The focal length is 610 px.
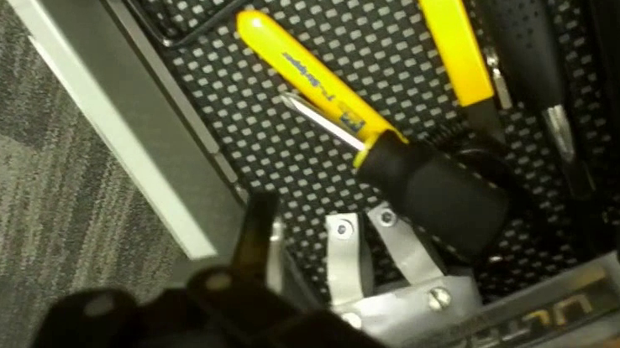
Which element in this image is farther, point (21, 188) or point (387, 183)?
point (21, 188)

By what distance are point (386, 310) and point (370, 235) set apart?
0.03 meters

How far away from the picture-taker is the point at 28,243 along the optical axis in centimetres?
119.7

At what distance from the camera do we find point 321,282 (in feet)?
0.89

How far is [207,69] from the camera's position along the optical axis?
0.810 ft

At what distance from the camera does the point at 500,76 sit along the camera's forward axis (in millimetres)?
224

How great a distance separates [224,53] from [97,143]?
920 millimetres

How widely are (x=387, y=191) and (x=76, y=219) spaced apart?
104.0 centimetres

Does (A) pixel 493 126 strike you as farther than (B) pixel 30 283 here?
No

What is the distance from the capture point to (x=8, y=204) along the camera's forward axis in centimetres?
117.3

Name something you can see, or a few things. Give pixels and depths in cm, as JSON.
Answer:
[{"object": "black-handled screwdriver", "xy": [441, 199], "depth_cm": 21.7}, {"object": "open drawer", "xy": [106, 106], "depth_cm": 21.5}, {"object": "badge", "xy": [545, 317], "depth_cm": 17.7}]

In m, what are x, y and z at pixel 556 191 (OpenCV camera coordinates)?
(0.099, 0.007, 0.239)

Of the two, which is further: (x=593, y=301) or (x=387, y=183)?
(x=387, y=183)

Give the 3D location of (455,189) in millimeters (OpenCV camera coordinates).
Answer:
(52, 6, 215)

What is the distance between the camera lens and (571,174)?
0.23 meters

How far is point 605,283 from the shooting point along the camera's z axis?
17.4cm

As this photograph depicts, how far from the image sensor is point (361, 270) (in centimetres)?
24.1

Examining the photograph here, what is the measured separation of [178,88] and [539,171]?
0.15 metres
